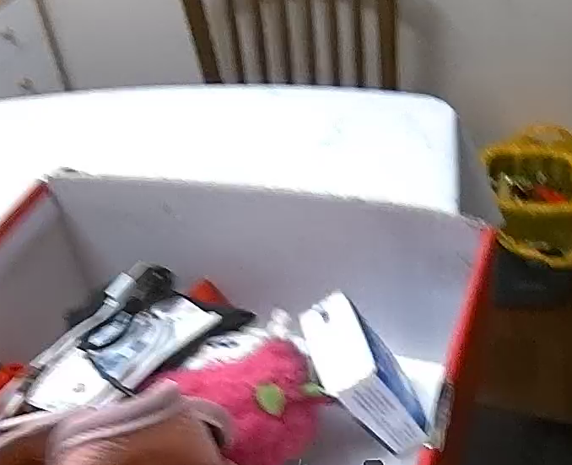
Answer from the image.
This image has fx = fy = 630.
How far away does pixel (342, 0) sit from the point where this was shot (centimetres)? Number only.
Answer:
121.2
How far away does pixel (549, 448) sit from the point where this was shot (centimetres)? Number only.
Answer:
63.6
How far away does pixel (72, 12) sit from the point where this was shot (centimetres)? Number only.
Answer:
143.6
